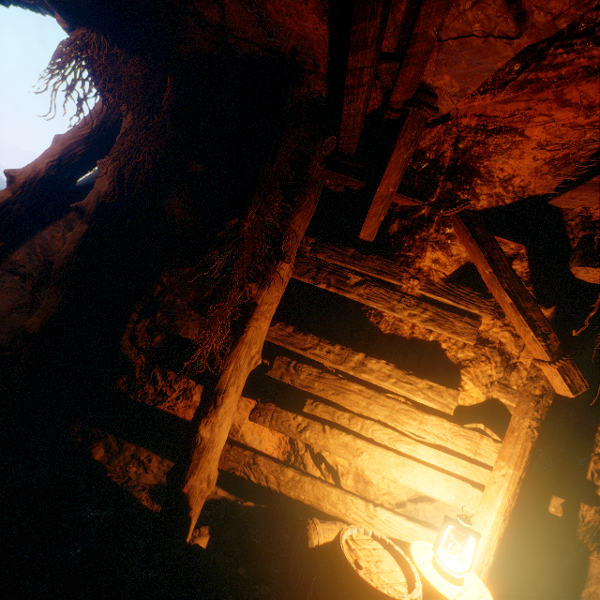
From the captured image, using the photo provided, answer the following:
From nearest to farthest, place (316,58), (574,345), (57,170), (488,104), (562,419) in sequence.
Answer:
(488,104)
(316,58)
(574,345)
(562,419)
(57,170)

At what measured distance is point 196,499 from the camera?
2736mm

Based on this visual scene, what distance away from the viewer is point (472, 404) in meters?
3.02

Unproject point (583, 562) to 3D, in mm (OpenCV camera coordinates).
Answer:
(3074, 2851, 3252)

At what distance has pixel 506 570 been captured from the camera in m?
3.20

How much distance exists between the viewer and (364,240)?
309 centimetres

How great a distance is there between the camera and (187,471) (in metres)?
2.67

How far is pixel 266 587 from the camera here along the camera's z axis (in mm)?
2658

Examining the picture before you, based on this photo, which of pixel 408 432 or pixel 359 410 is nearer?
pixel 359 410

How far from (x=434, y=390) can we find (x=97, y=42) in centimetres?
429

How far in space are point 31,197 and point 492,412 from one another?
5501 mm

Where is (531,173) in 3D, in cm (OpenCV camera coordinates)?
(181, -99, 235)

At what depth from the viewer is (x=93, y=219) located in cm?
304

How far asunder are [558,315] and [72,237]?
468cm

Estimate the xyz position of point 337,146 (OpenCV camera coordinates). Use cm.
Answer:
(36, -145, 284)

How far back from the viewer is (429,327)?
2.97m

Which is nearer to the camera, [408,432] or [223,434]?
[223,434]

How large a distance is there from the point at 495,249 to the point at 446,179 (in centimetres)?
73

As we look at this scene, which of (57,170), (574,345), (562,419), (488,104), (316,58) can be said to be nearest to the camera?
(488,104)

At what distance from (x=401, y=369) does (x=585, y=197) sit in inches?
79.8

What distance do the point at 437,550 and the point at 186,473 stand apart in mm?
2148

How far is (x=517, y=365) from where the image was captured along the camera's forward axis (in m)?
3.03

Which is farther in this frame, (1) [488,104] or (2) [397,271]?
(2) [397,271]
